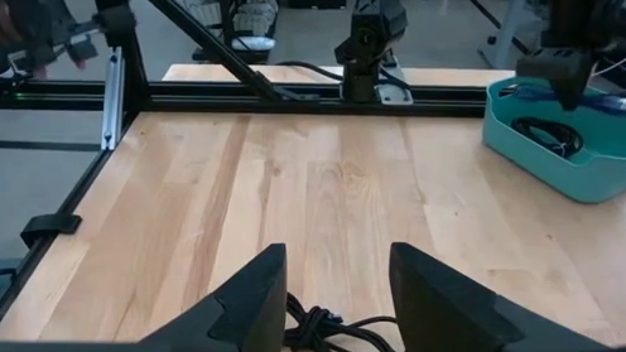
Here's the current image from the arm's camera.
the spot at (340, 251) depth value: 0.423m
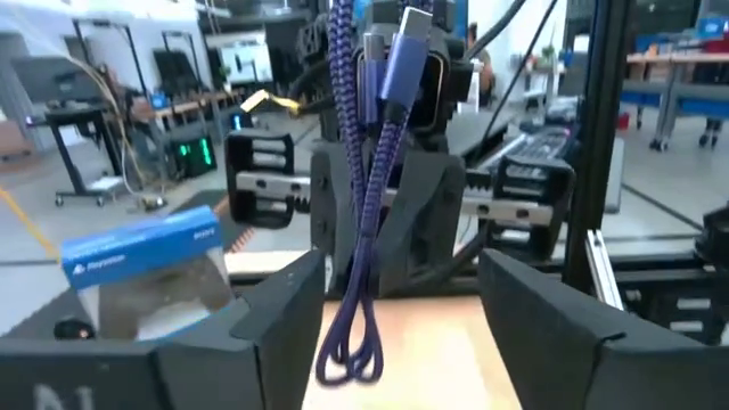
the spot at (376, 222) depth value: 0.123m
